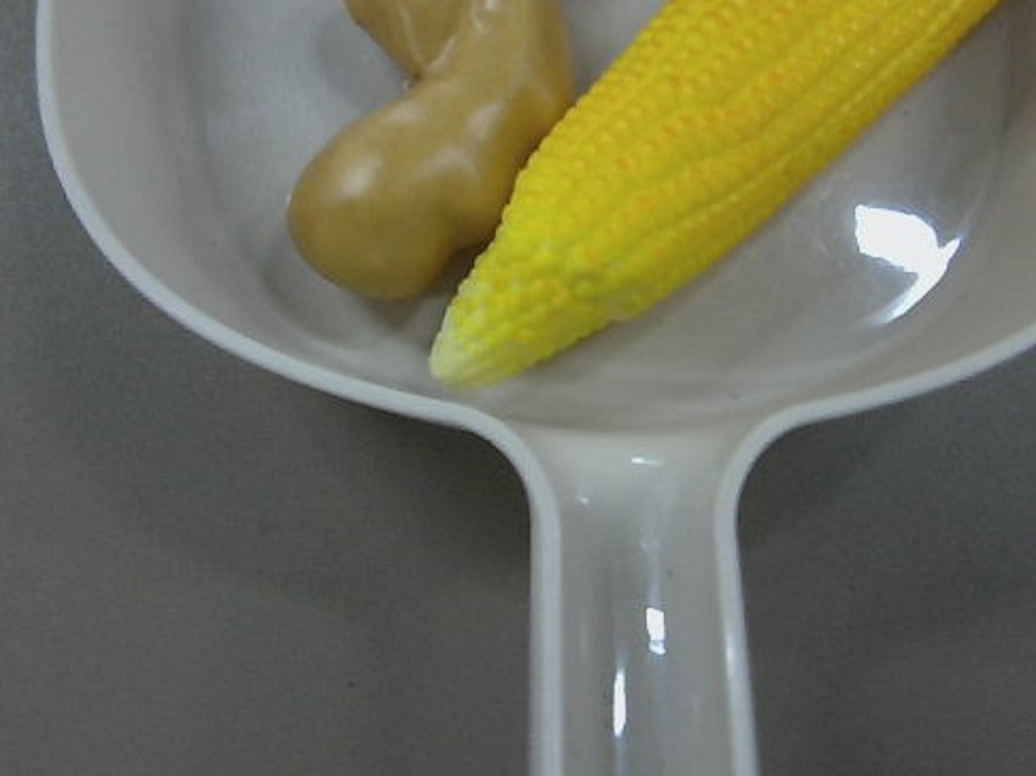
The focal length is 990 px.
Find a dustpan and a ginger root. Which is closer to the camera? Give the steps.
Dustpan: at (641, 649), depth ≈ 14.7 cm
Ginger root: at (441, 94), depth ≈ 19.4 cm
Comparison: 14.7 < 19.4
Closer to the camera: dustpan
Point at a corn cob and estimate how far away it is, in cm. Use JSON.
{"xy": [796, 73], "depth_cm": 19.3}
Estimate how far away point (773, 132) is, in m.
0.193
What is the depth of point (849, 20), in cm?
19.6
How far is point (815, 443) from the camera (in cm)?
21.7
